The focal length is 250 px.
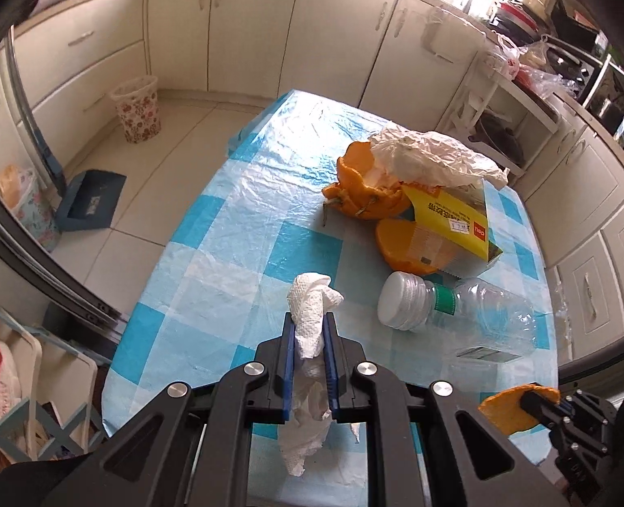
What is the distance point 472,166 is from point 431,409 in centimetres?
22.4

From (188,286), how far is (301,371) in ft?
0.36

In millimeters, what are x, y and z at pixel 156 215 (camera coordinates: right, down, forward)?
(-483, -120, 662)

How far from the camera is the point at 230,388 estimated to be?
0.06 meters

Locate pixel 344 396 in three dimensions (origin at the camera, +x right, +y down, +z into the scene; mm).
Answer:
(10, 43, 66)

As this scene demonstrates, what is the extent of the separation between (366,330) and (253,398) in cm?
13.2

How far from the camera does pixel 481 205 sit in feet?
0.64

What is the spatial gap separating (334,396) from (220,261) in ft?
0.47

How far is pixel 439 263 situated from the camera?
0.605ft

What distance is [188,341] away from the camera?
0.480 ft

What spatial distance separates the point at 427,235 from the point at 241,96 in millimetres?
1188

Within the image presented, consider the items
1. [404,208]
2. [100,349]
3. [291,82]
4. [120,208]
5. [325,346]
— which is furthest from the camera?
[291,82]

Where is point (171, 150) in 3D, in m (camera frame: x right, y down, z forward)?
(-0.551, -0.409, 0.812)

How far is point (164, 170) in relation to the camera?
75.6cm

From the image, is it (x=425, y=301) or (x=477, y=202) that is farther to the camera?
(x=477, y=202)

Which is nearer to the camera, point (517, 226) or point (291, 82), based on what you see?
point (517, 226)

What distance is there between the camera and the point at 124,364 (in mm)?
123

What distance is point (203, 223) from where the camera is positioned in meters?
0.20

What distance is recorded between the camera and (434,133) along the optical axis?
203 millimetres

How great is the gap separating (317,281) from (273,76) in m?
1.12

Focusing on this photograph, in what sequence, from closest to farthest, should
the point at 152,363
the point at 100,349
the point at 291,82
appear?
the point at 152,363 < the point at 100,349 < the point at 291,82

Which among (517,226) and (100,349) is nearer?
(517,226)

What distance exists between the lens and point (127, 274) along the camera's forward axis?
55.4 centimetres
